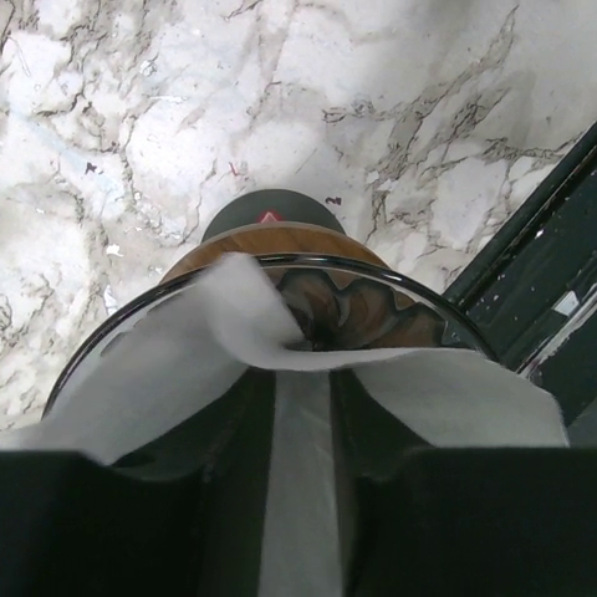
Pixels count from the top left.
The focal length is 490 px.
Input: How far away from the fingertips is the marble at pixel (x=92, y=127)? (in inches)
Output: The fingertips are 7.9 inches from the marble at pixel (x=92, y=127).
